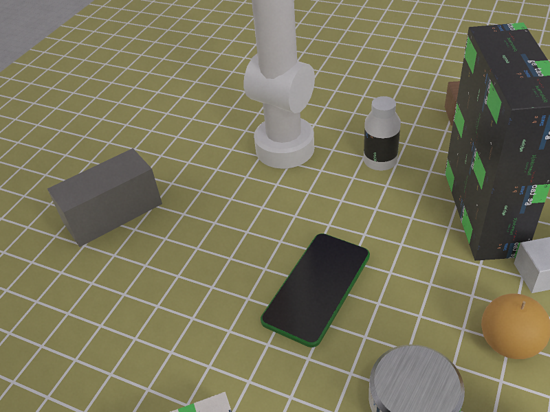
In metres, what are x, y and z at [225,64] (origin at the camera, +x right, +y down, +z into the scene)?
(-0.084, -0.241, 1.025)

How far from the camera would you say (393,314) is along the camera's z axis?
25.41 inches

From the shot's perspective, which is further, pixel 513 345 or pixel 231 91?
pixel 231 91

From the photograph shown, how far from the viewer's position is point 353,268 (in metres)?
0.683

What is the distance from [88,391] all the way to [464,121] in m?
0.499

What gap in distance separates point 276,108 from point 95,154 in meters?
0.288

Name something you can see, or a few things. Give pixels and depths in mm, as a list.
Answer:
- block (106,196): 732 mm
- bottle (381,134): 765 mm
- box (500,139): 572 mm
- phone (315,290): 666 mm

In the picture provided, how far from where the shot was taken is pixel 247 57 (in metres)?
1.035

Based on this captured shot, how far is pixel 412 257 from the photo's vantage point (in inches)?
27.50

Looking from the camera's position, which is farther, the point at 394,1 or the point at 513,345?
the point at 394,1

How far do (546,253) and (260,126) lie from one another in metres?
0.400

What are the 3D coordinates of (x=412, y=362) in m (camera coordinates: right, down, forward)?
(0.129, 0.146, 0.566)

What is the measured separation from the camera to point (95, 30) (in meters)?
1.144

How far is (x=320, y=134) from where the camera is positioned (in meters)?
0.872

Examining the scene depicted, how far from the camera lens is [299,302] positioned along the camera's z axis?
656 millimetres

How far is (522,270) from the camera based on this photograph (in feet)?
2.170

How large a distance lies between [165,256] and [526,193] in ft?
1.349

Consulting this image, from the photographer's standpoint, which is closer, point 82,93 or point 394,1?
point 82,93
